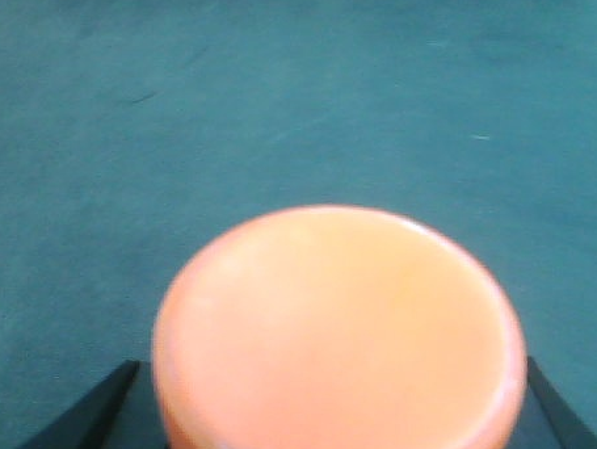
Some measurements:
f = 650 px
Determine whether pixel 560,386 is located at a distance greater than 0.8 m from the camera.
nope
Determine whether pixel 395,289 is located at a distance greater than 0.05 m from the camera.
yep
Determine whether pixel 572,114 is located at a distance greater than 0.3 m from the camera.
yep
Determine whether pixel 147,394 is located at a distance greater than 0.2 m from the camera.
nope
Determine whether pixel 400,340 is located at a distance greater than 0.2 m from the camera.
nope
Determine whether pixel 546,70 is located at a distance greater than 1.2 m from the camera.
nope
